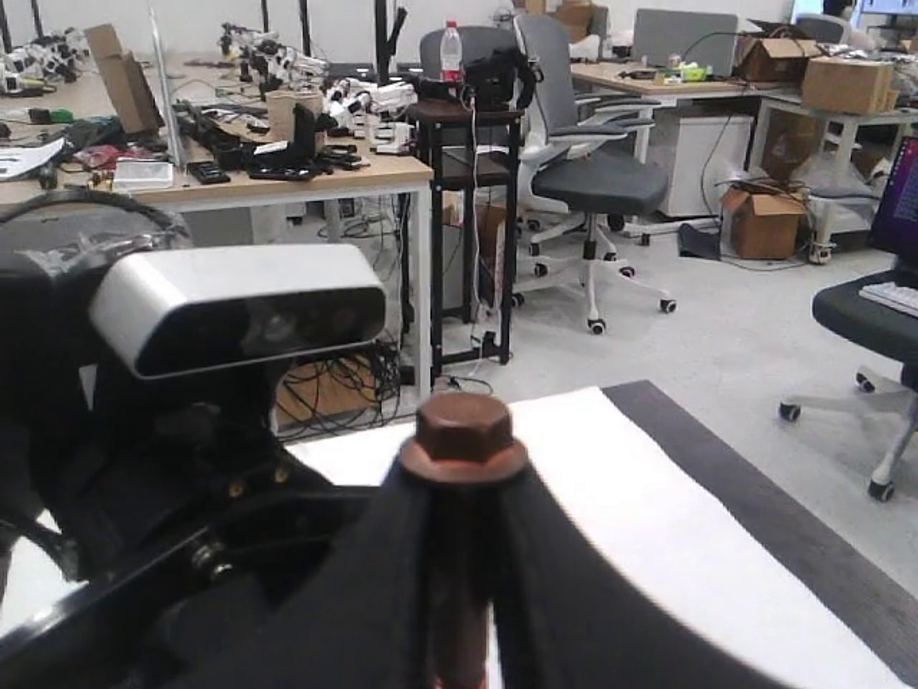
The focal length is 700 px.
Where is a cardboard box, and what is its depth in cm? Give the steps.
Position in the image: (839, 85)
Edges: (844, 111), (850, 61)
Size in the image = sqrt((850 - 844)^2 + (111 - 61)^2) = 50 px
True size ≈ 20.1 cm
Depth = focal length * true size / size in the image = 700 * 20.1 / 50 = 281.4 cm
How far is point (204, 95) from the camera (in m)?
2.909
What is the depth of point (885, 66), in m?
2.873
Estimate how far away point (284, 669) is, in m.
0.061
